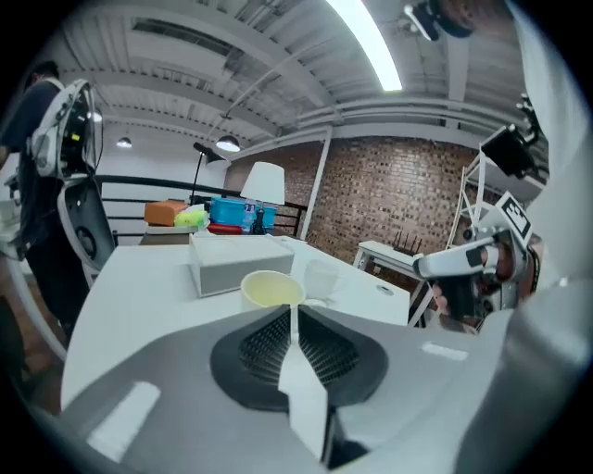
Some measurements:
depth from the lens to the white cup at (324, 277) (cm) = 28
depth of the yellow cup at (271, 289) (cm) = 22
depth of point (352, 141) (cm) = 203
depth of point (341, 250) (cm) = 224
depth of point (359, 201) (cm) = 201
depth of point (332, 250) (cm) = 236
